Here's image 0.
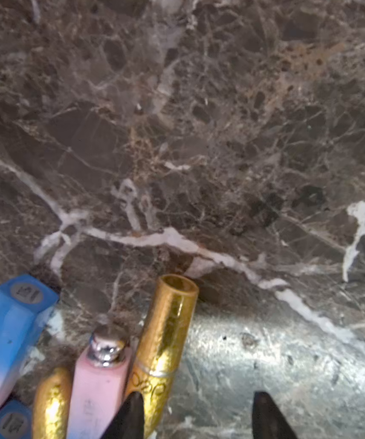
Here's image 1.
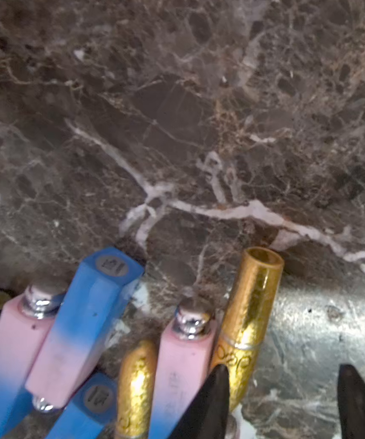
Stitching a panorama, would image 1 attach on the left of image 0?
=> yes
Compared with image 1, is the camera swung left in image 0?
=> no
